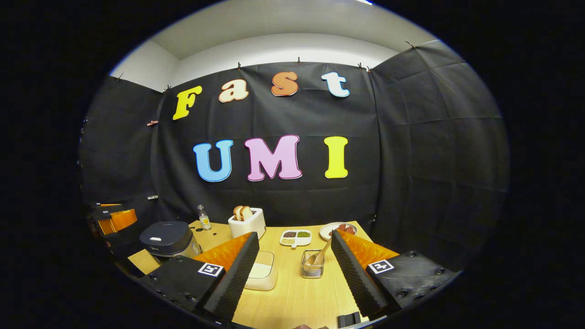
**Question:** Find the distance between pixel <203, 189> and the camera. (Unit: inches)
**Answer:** 38.2 in

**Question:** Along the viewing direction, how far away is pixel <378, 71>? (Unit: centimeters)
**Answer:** 83.3 cm

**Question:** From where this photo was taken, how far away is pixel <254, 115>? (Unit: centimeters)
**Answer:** 92.1 cm

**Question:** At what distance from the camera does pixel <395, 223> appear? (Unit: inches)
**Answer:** 30.5 in

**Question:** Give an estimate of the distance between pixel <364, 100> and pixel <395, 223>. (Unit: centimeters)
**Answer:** 112.0 cm

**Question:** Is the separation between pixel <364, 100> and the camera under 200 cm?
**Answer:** yes

